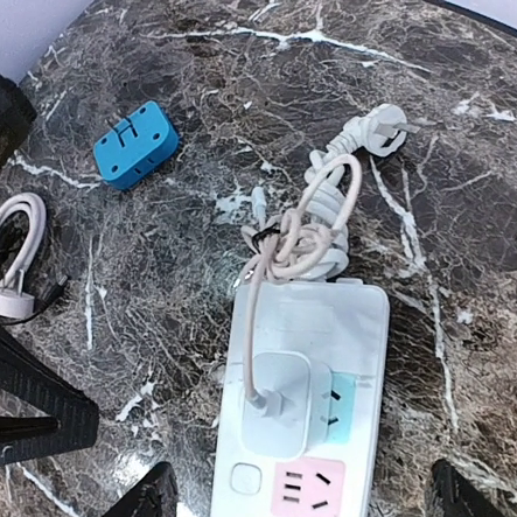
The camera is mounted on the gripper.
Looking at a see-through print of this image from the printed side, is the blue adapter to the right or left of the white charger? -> left
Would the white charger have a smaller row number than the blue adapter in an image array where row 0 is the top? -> no
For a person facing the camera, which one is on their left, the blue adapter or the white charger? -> the white charger
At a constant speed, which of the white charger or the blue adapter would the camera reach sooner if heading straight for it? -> the white charger
